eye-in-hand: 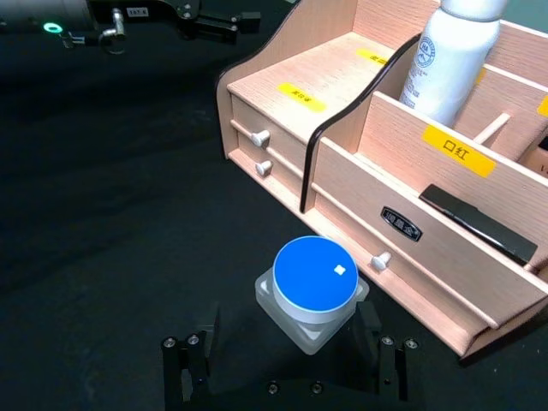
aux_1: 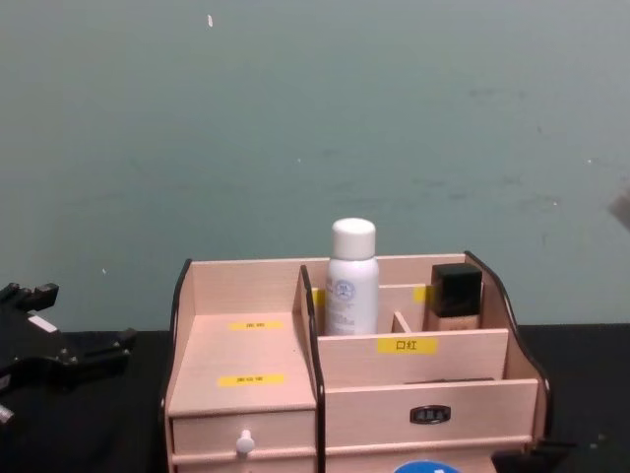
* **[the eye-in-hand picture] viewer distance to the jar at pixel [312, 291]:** 20 cm
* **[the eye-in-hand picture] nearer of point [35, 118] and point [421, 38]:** point [421, 38]
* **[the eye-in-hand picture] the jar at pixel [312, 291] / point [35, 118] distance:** 39 cm
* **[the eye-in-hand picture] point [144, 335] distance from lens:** 24 cm
